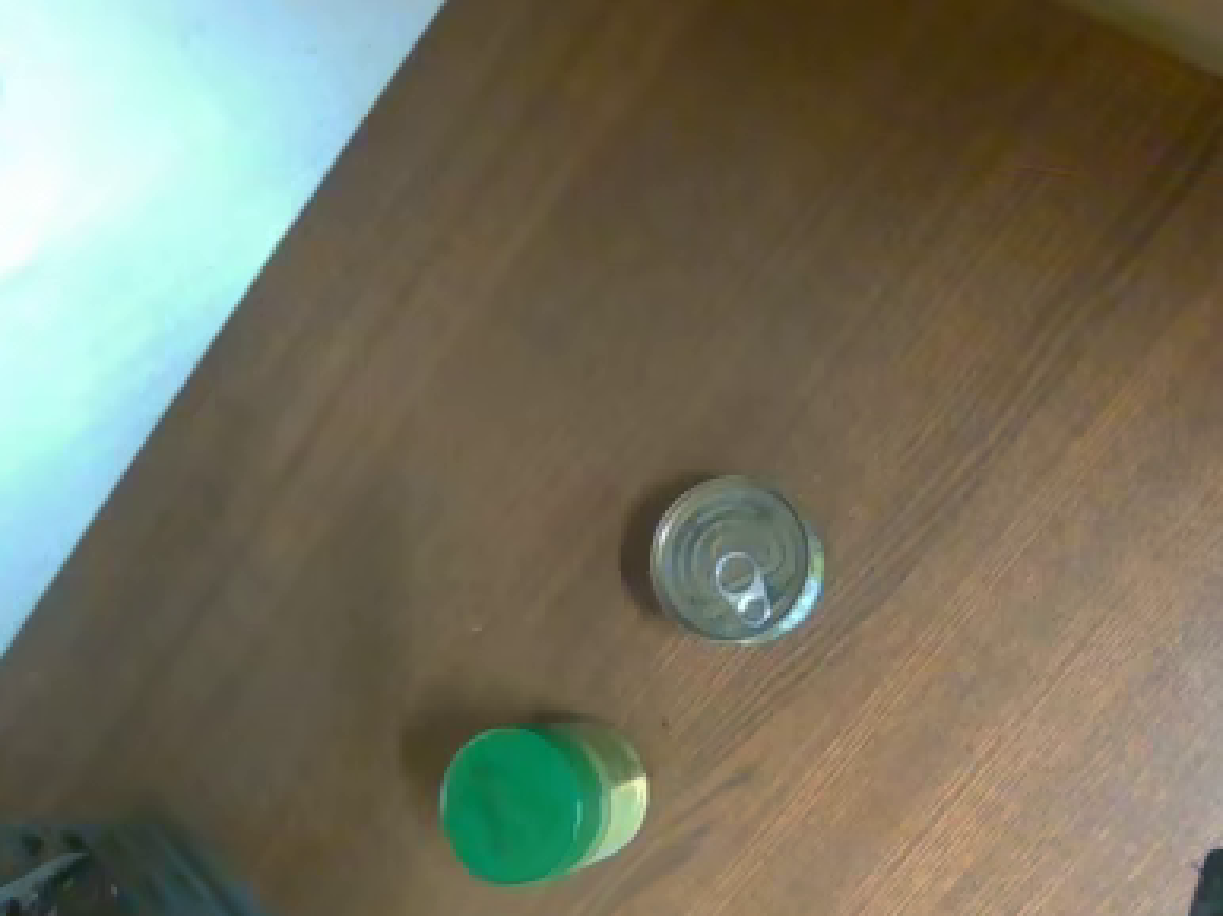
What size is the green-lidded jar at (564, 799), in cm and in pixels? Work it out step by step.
Physical size ≈ 9.4 cm
Edge pixels: (441, 817), (645, 788)
Size in pixels = √((645 - 441)² + (817 - 788)²) = 206 px
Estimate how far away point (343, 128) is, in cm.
60.8
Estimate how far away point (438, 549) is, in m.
0.553
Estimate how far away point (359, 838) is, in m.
0.545
